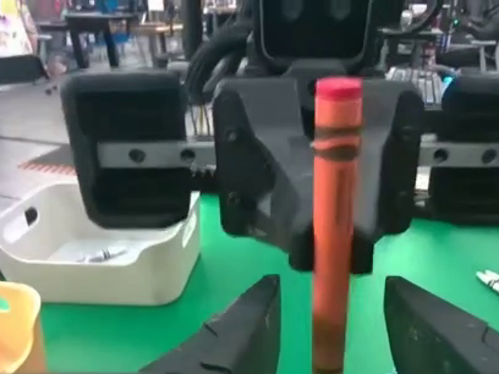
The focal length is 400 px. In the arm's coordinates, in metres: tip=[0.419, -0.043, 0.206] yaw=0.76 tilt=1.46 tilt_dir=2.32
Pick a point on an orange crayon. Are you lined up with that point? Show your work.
Orange crayon: at (339, 91)
Spot straight below the gripper: (334, 292)
Gap right in the image ≈ -0.005 m
Gap up in the image ≈ -0.012 m, after correcting for the viewing angle (in raw pixels, the point is above the landing spot)
Image right, in the arm's axes = (cos(yaw), sin(yaw)) = (cos(0.76), sin(0.76)) = (0.725, 0.689)
Image up, in the arm's axes = (-sin(yaw), cos(yaw)) = (-0.689, 0.725)
Move = gap right * image right + gap up * image up = -0.005 * (0.725, 0.689) + (-0.012) * (-0.689, 0.725) = (0.005, -0.012) m
Target = tip + move = (0.419, -0.043) + (0.005, -0.012) = (0.424, -0.055) m
Length of the move = sqrt(0.005^2 + (-0.012)^2) = 0.013 m
Lined up (within 0.02 m)? 0.013 < 0.02, so yes
